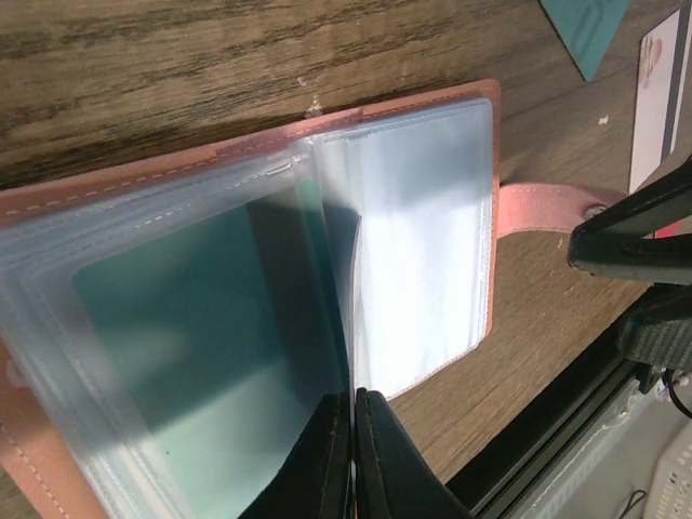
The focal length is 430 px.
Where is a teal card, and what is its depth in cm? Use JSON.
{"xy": [212, 316], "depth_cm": 9.5}
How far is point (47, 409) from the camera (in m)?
0.079
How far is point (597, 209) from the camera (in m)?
0.157
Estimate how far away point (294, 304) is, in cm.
11.0
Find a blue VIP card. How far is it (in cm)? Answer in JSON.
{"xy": [587, 24], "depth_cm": 16.3}
